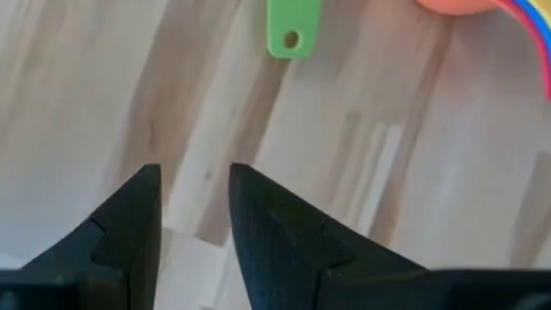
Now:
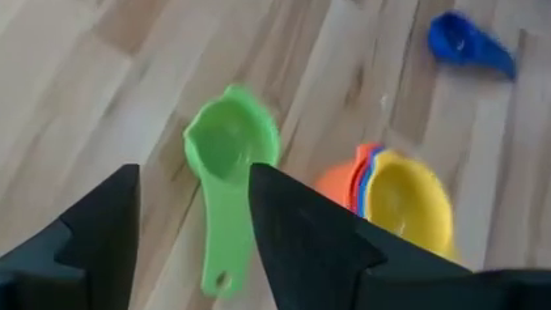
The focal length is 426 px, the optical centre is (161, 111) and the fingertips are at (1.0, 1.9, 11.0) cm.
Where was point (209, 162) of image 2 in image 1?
out of view
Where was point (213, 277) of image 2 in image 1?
[280, 38]
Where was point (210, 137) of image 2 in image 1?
out of view
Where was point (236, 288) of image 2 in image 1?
[307, 47]
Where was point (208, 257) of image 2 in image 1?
[270, 18]
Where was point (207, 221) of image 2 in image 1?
out of view
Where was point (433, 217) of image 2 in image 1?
out of view
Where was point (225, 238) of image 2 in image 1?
out of view
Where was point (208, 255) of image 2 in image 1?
[270, 17]
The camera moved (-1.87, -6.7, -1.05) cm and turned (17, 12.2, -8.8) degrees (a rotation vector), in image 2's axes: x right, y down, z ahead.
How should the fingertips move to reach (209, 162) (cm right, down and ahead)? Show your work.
In image 1: out of view, so can't triangulate
Depth by eye ≈ 31.5 cm
Right of the camera = (x − centre x) × depth / focal length = (209 − 161) × 31.5 / 426 = 3.5 cm
Down from the camera = (y − centre y) × depth / focal length = (162 − 111) × 31.5 / 426 = 3.8 cm
Offset = (right, down, depth) − fingertips = (3.5, 3.8, 31.5) − (1.0, 1.9, 11.0) = (2.5, 1.9, 20.5) cm
Between the fingers? no
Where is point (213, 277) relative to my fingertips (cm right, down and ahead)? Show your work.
In image 1: (280, 38)
Lens distortion: small
Without the rotation = (280, 38) rotated by (-17, -12.2, 8.8) degrees = (186, 177)
Disparity in y = 177 − 277 = -100 px
Pixels from centre = 177 − 111 = 66 px
Depth = (focal length × move down − pixels from centre × move ahead) / disparity = (426 × (-6.7) − 66 × (-1.05)) / (-100) = (-2854.2 − (-69.3)) / (-100) = -2784.9 / (-100) = 27.8 cm
Right of the camera ≈ 3.5 cm
Down from the camera ≈ 11.0 cm
Offset = (right, down, depth) − fingertips = (3.5, 11.0, 27.8) − (1.0, 1.9, 11.0) = (2.5, 9.1, 16.8) cm
Between the fingers? no
